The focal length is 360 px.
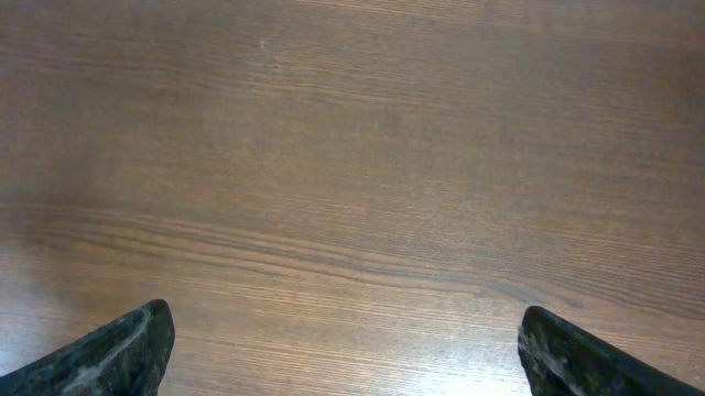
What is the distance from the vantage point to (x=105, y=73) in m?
0.354

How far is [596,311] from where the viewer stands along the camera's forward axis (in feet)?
1.109

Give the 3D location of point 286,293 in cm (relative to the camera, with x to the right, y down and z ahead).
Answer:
(-5.9, 9.0, 33.4)

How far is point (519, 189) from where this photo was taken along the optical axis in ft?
1.146

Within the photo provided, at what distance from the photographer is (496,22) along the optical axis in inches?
14.51

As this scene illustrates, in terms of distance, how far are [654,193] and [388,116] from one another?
27.6 cm

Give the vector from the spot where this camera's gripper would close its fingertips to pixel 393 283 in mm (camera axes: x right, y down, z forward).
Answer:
(42, 47, 242)

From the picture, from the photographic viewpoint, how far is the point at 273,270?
0.336 meters

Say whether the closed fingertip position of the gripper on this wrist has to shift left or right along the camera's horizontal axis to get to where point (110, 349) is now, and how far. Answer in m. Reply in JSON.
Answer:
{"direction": "left", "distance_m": 0.047}

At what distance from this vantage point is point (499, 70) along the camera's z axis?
0.363 metres

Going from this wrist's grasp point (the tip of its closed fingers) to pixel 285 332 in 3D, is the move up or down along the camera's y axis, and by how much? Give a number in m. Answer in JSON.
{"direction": "down", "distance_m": 0.091}

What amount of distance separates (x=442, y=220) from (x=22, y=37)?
0.454 metres

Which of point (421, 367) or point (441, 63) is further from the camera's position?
point (441, 63)

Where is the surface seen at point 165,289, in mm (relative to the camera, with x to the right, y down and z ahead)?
(-171, 87, 332)

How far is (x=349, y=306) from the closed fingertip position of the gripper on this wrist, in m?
0.248

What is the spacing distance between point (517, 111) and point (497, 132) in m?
0.031

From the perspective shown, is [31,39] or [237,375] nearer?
[237,375]

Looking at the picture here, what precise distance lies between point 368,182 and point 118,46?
0.286 metres

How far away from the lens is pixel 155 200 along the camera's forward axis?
1.117ft

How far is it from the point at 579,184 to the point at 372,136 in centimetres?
21.0

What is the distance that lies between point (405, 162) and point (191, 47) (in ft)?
0.802

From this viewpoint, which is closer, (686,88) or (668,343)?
(668,343)

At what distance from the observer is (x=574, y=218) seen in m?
0.347

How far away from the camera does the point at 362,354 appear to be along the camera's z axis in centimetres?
32.9

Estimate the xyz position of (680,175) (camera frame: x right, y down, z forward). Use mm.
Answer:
(331, -21, 355)
